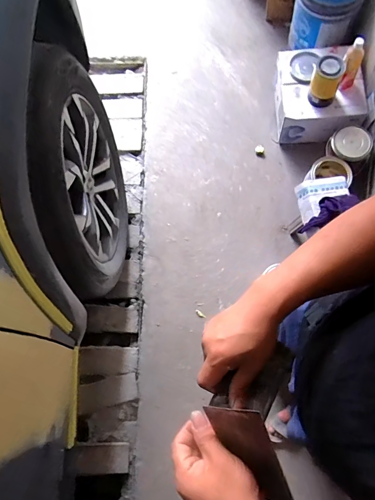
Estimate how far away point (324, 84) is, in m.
1.293
